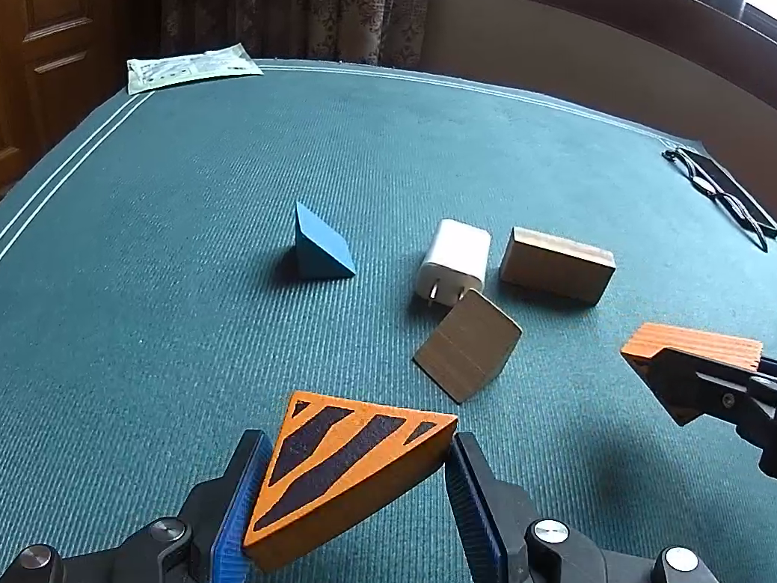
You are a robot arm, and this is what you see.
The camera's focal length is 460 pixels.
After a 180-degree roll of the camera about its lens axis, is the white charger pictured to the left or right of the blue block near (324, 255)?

left

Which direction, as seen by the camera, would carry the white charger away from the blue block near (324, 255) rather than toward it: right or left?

right

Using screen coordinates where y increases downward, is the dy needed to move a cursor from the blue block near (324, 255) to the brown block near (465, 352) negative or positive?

positive

